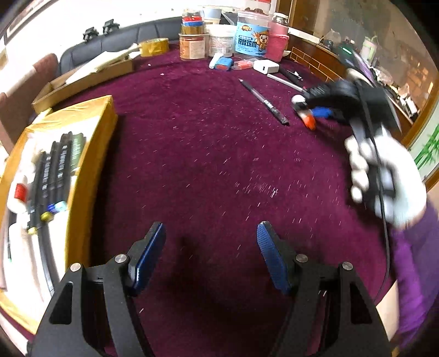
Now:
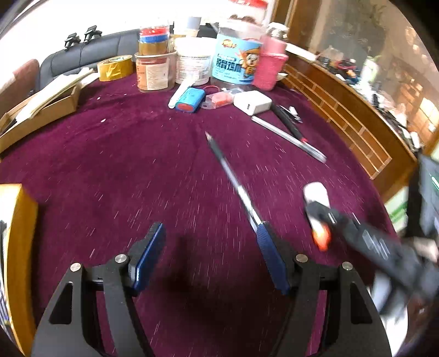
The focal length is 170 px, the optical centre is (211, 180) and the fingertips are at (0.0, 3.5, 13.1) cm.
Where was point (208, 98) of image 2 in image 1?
[235, 63]
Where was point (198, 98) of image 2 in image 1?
[229, 62]
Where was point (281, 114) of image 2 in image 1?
[287, 74]
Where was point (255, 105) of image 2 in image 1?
[268, 67]
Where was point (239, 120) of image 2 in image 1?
[258, 76]
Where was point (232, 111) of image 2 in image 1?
[253, 71]
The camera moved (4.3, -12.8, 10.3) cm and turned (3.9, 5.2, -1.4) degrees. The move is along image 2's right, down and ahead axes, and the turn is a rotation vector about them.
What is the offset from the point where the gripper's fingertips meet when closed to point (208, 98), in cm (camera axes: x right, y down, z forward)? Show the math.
Same point in image 1: (235, 63)
Lens distortion: too large to triangulate
Depth ≈ 28.7 cm
Right of the camera ≈ -0.6 cm
Down from the camera ≈ -15.2 cm
Offset = (right, down, depth) - fingertips = (-0.6, -15.2, 28.7) - (0.0, 3.5, 13.1) = (-0.6, -18.7, 15.6) cm
Would the fingertips close on that exact spot? no
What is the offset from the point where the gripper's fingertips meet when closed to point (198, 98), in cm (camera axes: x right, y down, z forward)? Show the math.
Same point in image 1: (229, 62)
Lens distortion: too large to triangulate
Depth ≈ 27.1 cm
Right of the camera ≈ -2.3 cm
Down from the camera ≈ -14.4 cm
Offset = (right, down, depth) - fingertips = (-2.3, -14.4, 27.1) - (0.0, 3.5, 13.1) = (-2.3, -17.9, 14.0) cm
Would the fingertips close on that exact spot? no
